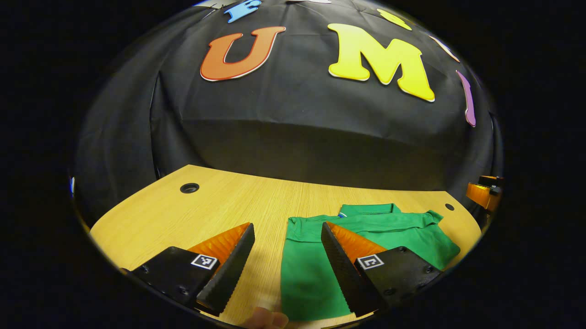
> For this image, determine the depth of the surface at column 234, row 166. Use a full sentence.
The camera sees the surface at column 234, row 166 at a depth of 42.3 cm.
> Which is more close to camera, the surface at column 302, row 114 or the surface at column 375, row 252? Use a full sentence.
Between the surface at column 302, row 114 and the surface at column 375, row 252, the one that comes first in depth is the surface at column 375, row 252.
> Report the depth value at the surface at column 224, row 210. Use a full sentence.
In this image, the depth of the surface at column 224, row 210 is roughly 24.6 cm.
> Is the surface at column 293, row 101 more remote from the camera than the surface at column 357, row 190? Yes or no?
No
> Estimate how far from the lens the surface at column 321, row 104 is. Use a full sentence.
The distance from the camera to the surface at column 321, row 104 is 31.6 cm.
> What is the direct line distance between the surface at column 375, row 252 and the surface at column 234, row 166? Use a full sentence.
The distance of the surface at column 375, row 252 from the surface at column 234, row 166 is about 42.6 cm.
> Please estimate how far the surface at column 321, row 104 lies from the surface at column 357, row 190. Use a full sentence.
Taking depth into account, the surface at column 321, row 104 and the surface at column 357, row 190 are 27.7 cm apart.
